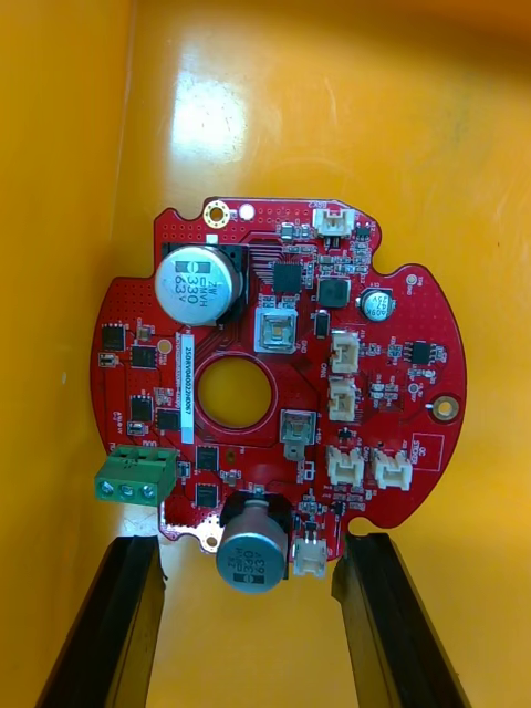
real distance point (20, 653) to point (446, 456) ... 11.2cm
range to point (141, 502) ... 10.0cm
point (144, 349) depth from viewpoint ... 10.6cm
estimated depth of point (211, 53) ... 9.7cm
